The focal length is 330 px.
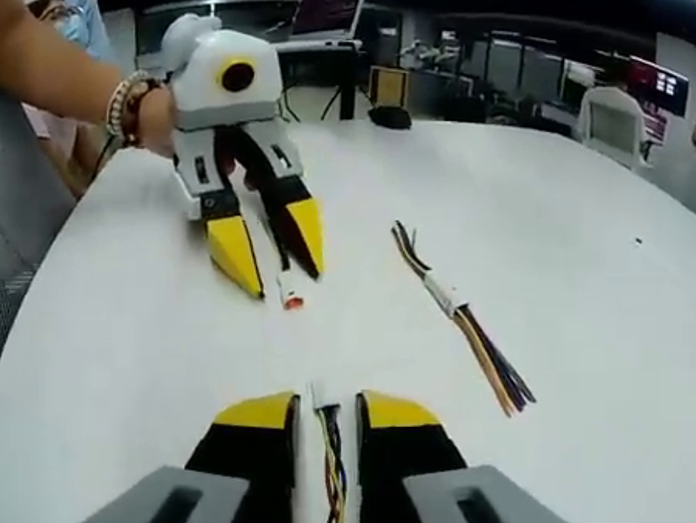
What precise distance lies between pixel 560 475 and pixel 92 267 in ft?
1.002

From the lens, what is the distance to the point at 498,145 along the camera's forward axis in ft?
1.819

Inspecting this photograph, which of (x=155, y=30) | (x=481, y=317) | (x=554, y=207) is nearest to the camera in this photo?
(x=481, y=317)

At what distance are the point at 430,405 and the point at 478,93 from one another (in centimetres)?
547.0

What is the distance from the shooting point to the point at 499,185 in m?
0.363

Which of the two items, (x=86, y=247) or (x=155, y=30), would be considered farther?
(x=155, y=30)

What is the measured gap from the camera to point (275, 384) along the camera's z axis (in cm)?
13.5

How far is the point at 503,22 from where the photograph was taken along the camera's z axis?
3.747 meters

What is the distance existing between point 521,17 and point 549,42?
0.605 metres

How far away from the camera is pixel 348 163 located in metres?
0.373

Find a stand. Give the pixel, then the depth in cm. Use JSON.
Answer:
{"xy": [348, 83], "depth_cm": 69.5}

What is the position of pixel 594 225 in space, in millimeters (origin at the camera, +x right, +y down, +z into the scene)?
(289, -38, 301)

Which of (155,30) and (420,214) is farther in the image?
(155,30)

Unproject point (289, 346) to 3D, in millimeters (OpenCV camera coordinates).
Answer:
(-28, 41, 153)

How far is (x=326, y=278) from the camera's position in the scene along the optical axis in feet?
0.649

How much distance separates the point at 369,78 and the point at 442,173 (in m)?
5.325

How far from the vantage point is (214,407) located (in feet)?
0.397

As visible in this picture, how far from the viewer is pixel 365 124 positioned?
0.569 m
